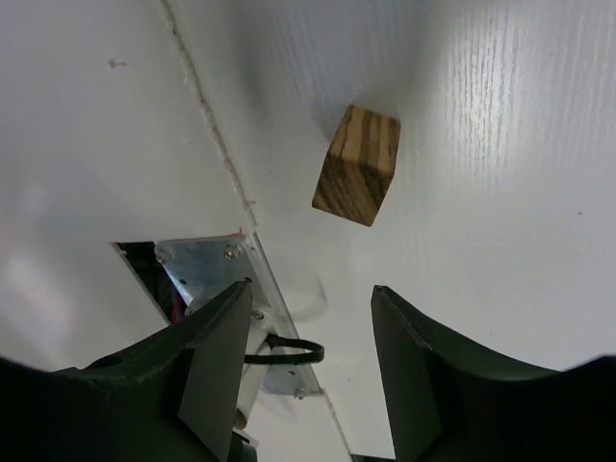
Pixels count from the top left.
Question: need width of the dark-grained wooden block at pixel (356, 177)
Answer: Approximately 1.1 in

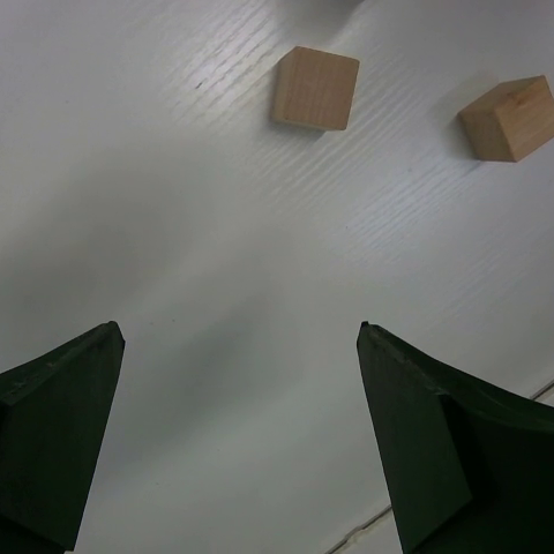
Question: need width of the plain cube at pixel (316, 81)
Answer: Approximately 1.3 in

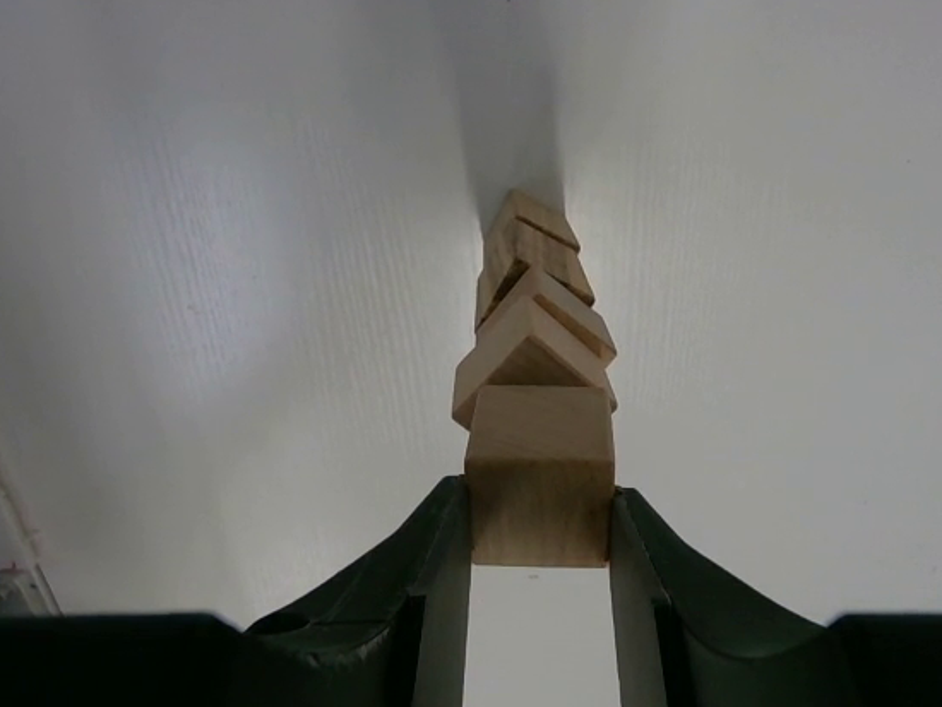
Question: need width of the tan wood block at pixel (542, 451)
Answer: Approximately 1.2 in

